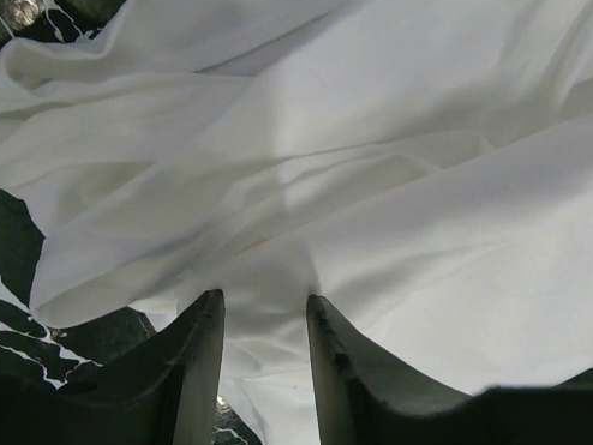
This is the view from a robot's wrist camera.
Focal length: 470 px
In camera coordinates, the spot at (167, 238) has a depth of 132 mm.
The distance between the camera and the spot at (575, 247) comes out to 144 mm.
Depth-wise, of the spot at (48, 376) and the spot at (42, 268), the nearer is the spot at (42, 268).
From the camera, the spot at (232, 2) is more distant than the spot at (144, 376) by 49 mm.
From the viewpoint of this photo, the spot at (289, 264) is 143 mm away.
